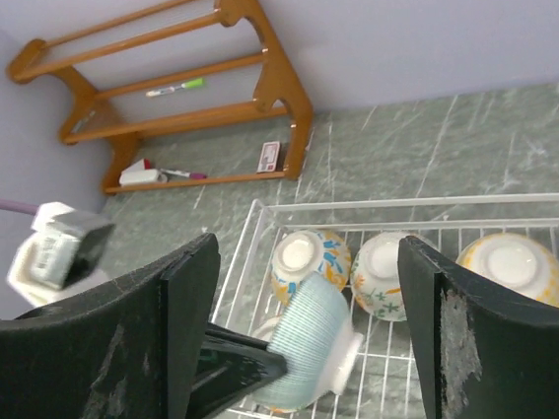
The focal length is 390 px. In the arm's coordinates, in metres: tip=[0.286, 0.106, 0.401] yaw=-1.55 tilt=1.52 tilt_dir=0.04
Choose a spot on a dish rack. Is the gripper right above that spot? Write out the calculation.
Dish rack: pixel (380, 402)
Where the gripper would land: (446, 398)
Offset right in the picture: about -0.078 m
Offset up in the picture: about 0.000 m
Picture right, in the arm's axes = (cos(yaw), sin(yaw)) = (cos(-1.55), sin(-1.55)) = (0.021, -1.000)
Picture up, in the arm's axes = (-sin(yaw), cos(yaw)) = (1.000, 0.021)
Move = offset right * picture right + offset up * picture up = -0.078 * (0.021, -1.000) + 0.000 * (1.000, 0.021) = (-0.002, 0.078) m
New position = tip + move = (0.286, 0.106) + (-0.002, 0.078) = (0.284, 0.184) m
Length of the move = sqrt((-0.002)^2 + 0.078^2) = 0.078 m
Lined up (within 0.02 m)? 0.078 >= 0.02, so no
